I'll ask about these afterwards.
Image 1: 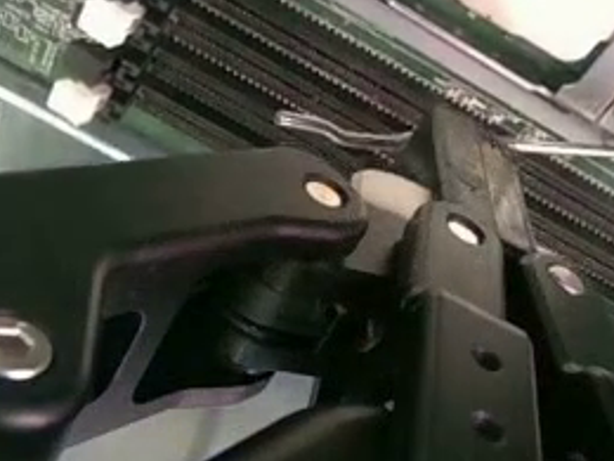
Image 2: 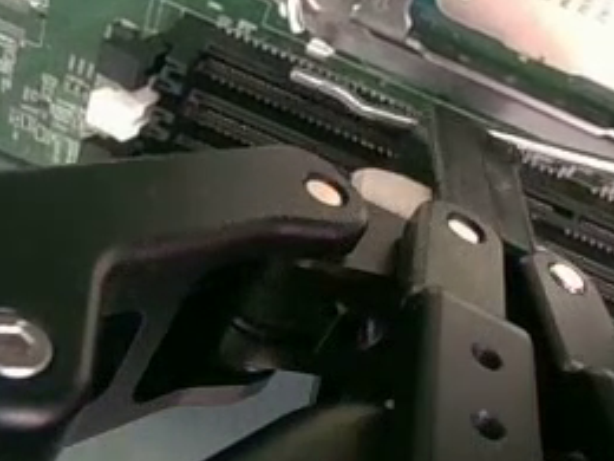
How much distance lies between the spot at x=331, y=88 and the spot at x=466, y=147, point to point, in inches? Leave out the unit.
1.1
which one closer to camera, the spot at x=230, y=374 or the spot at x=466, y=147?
spot at x=230, y=374
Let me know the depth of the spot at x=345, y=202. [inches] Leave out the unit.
4.7
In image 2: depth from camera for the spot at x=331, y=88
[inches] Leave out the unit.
6.5
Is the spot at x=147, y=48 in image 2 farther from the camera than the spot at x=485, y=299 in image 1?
Yes
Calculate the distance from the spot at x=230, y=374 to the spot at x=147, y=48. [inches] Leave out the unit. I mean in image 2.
2.5
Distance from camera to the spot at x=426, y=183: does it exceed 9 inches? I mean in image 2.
No
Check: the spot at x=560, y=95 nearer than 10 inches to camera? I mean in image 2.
Yes
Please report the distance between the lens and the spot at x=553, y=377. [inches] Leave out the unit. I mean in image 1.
4.2
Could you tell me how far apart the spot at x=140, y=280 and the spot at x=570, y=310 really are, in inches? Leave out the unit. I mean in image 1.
2.3
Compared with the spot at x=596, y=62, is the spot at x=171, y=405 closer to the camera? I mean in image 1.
Yes
